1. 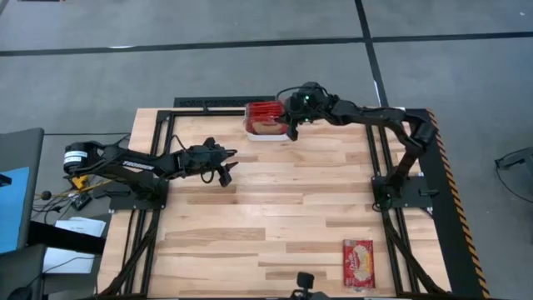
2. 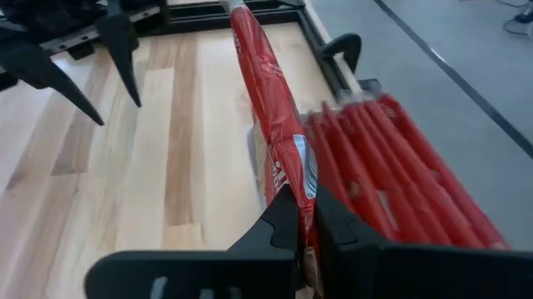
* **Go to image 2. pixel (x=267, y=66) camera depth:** 4.7 inches
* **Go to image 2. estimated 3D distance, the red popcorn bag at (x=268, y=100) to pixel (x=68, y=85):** 8.8 inches
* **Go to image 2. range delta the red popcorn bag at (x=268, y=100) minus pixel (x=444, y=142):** -52.0 inches
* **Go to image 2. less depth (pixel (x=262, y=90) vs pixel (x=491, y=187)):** pixel (x=262, y=90)
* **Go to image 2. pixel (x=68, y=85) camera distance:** 9.4 inches
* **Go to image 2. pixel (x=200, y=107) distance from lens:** 14.5 inches
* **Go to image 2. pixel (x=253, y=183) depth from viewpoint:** 11.6 inches
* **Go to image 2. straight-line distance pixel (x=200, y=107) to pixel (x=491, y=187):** 57.8 inches
